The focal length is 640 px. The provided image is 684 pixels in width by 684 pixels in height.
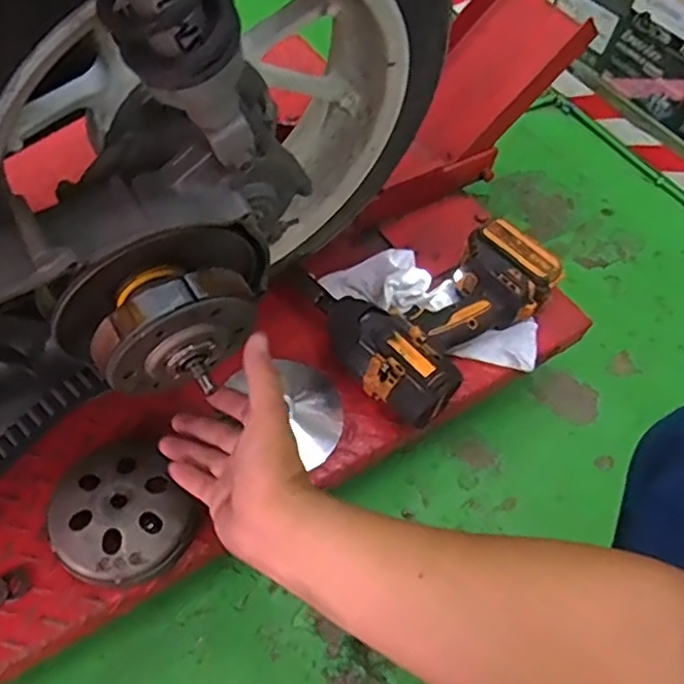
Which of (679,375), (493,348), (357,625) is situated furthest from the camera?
(679,375)

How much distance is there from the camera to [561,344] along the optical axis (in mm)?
785

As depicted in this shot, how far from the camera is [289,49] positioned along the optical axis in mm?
1066

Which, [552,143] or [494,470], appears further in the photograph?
[552,143]

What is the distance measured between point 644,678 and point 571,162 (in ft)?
3.412

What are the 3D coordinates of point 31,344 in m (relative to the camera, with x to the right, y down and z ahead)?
(-0.258, 0.001, 0.517)

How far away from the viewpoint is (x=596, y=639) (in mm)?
332

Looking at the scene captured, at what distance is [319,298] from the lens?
72.9cm

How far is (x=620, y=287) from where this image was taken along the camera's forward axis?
1024 millimetres

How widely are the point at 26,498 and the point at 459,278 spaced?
53.0 centimetres

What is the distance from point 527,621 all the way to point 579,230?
864 mm

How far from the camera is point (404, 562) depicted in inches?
14.93

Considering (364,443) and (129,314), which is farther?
(364,443)

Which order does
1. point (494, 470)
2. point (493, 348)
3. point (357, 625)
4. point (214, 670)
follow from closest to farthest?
point (357, 625), point (214, 670), point (493, 348), point (494, 470)

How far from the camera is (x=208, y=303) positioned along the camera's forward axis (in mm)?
426

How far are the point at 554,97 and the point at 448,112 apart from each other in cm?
40.6

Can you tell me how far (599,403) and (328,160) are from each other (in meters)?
0.516

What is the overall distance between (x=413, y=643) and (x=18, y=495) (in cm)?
43.8

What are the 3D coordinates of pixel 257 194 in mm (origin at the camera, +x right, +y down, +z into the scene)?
(-68, -118, 505)

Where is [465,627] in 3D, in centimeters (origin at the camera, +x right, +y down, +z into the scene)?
(6.6, 15.4, 35.3)

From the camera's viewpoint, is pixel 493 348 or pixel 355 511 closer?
pixel 355 511

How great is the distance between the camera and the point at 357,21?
0.518m

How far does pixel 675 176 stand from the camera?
3.738 ft
